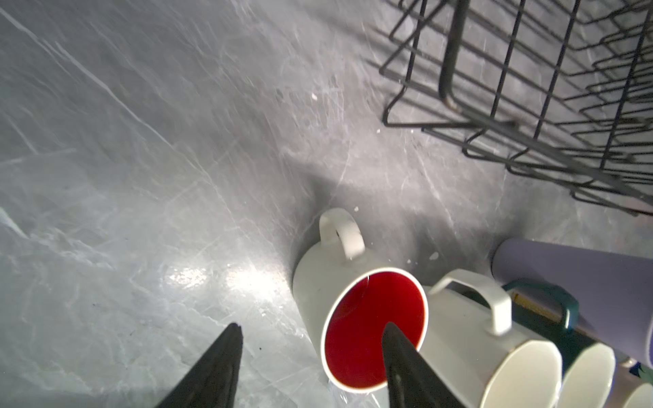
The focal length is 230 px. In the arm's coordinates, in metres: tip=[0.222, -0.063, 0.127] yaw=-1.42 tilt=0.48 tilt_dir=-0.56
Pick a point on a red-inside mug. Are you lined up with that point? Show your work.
Red-inside mug: pixel (374, 328)
Going straight down, the gripper lands at: (274, 252)
Gap right in the picture ≈ 0.076 m
Gap up in the picture ≈ -0.057 m
Picture right, in the arm's axes = (cos(yaw), sin(yaw)) = (cos(-1.42), sin(-1.42)) = (0.150, -0.989)
Picture up, in the arm's axes = (-sin(yaw), cos(yaw)) = (0.989, 0.150)
Move = gap right · picture right + gap up · picture up = 0.076 · (0.150, -0.989) + (-0.057) · (0.989, 0.150) = (-0.045, -0.084) m
Goal = tip + move = (0.222, -0.063) + (-0.045, -0.084) = (0.177, -0.147) m
Distance to move = √((-0.045)² + (-0.084)²) = 0.095 m
Lined up (within 0.02 m)? 0.095 ≥ 0.02, so no
